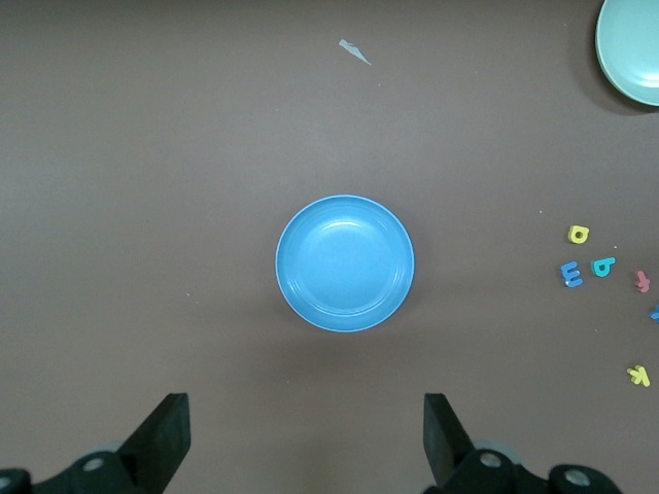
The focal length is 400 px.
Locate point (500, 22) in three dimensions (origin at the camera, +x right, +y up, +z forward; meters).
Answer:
(0.235, 0.321, 0.553)

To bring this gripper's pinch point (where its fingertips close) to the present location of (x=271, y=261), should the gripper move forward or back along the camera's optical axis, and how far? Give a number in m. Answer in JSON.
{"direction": "forward", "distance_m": 0.430}

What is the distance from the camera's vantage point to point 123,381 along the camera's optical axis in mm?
618

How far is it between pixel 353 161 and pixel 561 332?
0.405m

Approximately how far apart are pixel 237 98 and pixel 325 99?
12.7cm

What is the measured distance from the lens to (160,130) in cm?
57.6

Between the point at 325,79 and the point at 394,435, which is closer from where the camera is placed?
the point at 325,79

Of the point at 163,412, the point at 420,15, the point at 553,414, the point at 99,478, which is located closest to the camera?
the point at 99,478

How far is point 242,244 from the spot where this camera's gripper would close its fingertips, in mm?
451

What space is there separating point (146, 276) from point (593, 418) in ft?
2.357

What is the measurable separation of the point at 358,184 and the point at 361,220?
53mm

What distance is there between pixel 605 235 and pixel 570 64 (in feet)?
0.820

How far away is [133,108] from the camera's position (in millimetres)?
574

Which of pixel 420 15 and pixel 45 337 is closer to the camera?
pixel 420 15

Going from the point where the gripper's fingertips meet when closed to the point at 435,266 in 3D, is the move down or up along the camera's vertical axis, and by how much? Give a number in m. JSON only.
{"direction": "up", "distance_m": 0.041}

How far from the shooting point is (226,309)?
60.3cm

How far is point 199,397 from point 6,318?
321mm

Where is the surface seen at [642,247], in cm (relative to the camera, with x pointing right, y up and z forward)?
(45.6, 0.6, 58.2)

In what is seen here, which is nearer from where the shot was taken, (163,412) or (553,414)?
(163,412)

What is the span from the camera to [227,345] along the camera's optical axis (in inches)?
23.96

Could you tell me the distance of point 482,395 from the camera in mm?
610

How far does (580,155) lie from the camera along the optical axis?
57.0 cm

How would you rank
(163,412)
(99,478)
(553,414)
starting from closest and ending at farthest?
(99,478), (163,412), (553,414)

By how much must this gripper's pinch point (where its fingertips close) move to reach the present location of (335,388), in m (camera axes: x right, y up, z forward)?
(0.014, -0.149, 0.449)

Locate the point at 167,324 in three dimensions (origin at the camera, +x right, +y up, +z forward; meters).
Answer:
(-0.253, -0.112, 0.607)

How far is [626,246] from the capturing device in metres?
0.582

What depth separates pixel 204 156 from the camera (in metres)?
0.579
